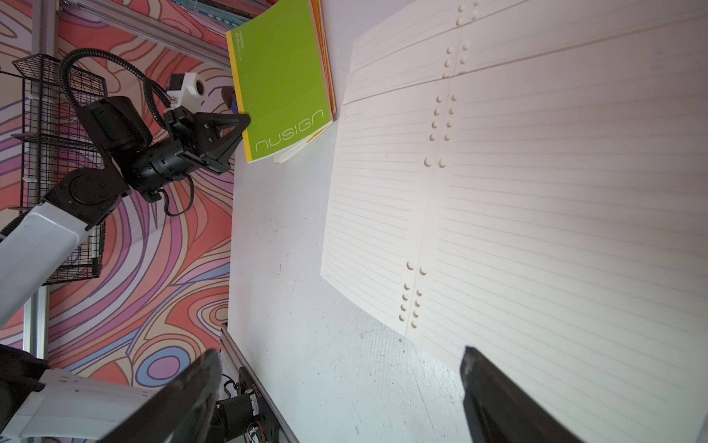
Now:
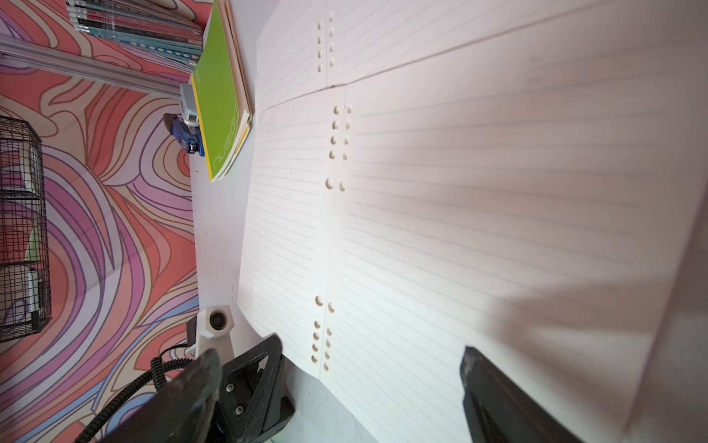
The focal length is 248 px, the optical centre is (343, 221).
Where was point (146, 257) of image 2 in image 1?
[185, 220]
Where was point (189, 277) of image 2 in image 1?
[222, 245]
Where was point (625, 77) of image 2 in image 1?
out of view
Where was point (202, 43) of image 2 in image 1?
hidden
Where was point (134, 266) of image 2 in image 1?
[174, 227]
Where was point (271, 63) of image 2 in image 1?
[372, 68]
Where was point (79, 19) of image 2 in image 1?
out of view
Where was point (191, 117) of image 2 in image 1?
hidden
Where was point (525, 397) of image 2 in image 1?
on the gripper
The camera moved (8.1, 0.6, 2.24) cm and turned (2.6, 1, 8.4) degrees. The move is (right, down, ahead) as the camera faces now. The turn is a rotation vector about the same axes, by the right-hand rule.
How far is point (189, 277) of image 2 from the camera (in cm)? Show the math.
Same point in image 1: (222, 245)
Lens distortion: small
Corrected for the turn = (222, 245) rotated by (-2.6, -1, -8.4) degrees = (221, 275)
Parallax in x = 221 - 189 = 32 px
Pixels from centre = 221 - 343 = -122 px
Depth = (focal length * move right - pixels from centre * move ahead) / parallax = (248 * 8.1 - (-122) * 2.24) / 32 = (2008.8 - (-273.28)) / 32 = 2282.08 / 32 = 71.3 cm
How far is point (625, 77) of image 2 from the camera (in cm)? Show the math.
Same point in image 1: out of view, so can't triangulate
Depth by eye ≈ 7.7 cm
